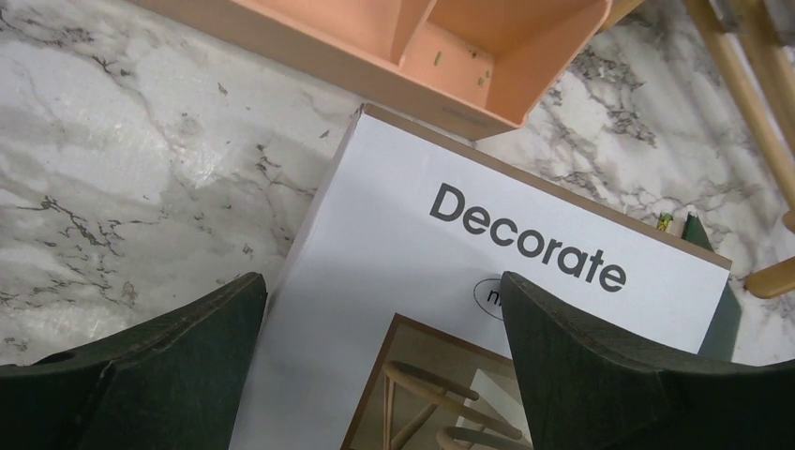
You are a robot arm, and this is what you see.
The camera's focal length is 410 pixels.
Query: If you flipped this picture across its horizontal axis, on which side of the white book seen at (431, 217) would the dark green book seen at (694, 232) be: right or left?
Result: right
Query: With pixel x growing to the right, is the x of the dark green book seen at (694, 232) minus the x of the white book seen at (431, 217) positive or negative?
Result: positive
